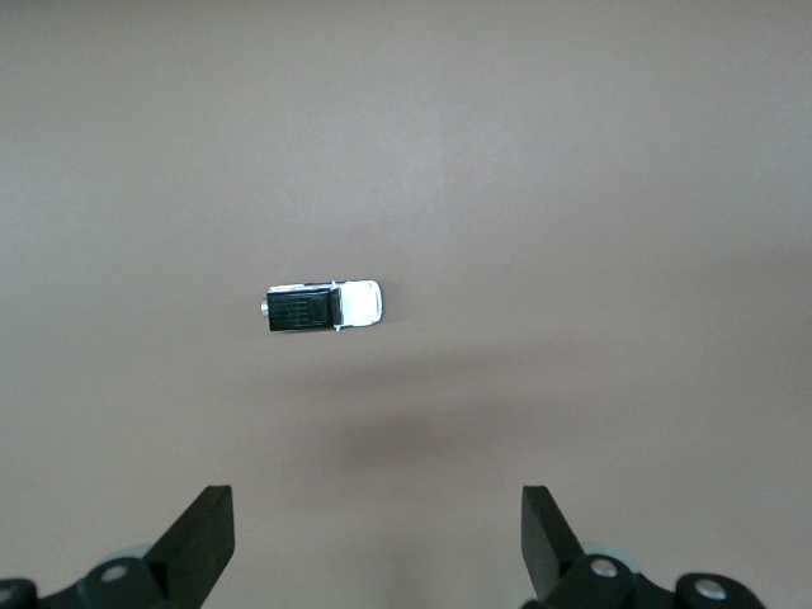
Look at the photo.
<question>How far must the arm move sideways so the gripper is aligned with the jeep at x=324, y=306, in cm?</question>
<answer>8.4 to the left</answer>
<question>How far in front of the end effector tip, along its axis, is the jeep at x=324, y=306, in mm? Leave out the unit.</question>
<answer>380</answer>
